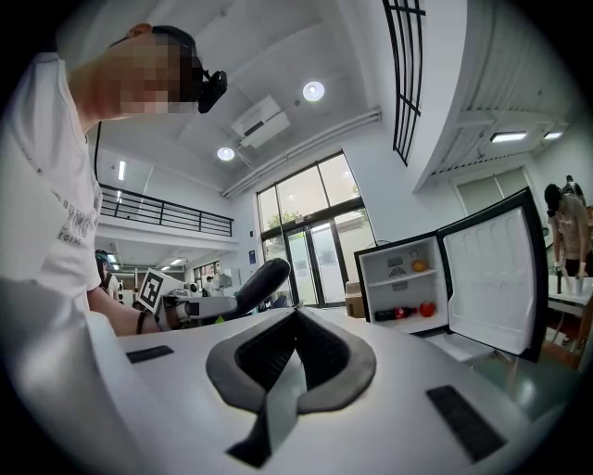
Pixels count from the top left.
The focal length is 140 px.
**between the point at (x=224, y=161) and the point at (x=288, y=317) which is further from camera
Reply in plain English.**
Comparing the point at (x=224, y=161) with the point at (x=288, y=317), the object at greater depth is the point at (x=224, y=161).

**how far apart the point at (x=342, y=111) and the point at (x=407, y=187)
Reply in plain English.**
A straight line from the point at (x=342, y=111) to the point at (x=407, y=187) would be 10 feet long.

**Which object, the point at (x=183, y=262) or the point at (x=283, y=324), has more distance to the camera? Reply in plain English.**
From the camera's viewpoint, the farther of the point at (x=183, y=262) and the point at (x=283, y=324) is the point at (x=183, y=262).

